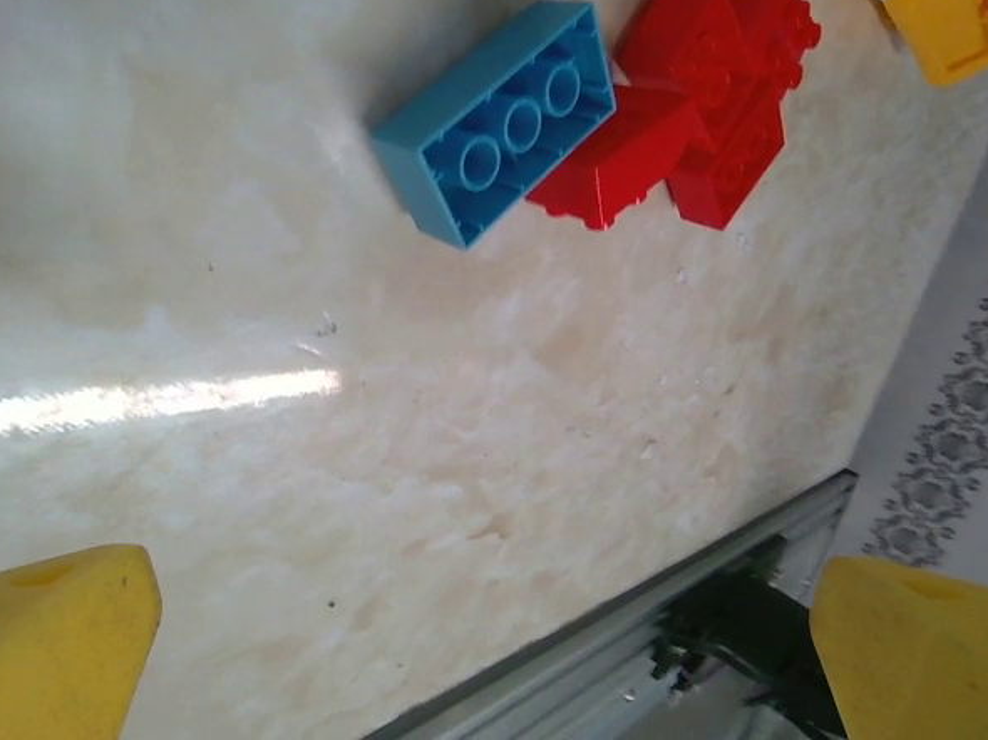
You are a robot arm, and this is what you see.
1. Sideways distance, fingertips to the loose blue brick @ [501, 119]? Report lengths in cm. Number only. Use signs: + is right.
0.3
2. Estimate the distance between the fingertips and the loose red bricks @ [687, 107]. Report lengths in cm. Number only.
15.7
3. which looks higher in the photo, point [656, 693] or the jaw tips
the jaw tips
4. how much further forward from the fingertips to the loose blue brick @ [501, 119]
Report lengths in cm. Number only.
9.9
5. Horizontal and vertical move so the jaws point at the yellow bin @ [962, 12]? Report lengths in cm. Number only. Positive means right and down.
(21.6, -7.7)
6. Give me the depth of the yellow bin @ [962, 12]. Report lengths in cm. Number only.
29.6
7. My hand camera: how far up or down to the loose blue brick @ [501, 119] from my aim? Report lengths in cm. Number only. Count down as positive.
-5.1
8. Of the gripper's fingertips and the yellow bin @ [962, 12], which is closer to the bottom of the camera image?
the gripper's fingertips
